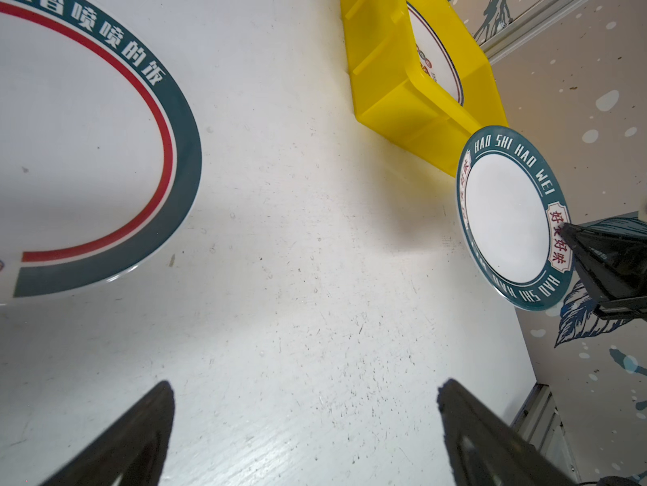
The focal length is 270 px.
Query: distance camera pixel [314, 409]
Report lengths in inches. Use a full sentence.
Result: From the lens, pixel [314, 409] is about 8.8 in away.
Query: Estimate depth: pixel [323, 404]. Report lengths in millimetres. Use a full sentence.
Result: Pixel [323, 404] lies at roughly 231 mm from the camera.
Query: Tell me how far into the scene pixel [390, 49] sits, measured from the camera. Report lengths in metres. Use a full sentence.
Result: The camera sees pixel [390, 49] at a depth of 0.328 m.
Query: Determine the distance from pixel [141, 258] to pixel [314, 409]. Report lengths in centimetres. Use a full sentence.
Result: Pixel [141, 258] and pixel [314, 409] sit about 16.9 cm from each other.
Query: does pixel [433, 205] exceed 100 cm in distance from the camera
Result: No.
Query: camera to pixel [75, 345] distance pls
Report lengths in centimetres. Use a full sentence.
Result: From the lens, pixel [75, 345] is about 13.5 cm away.
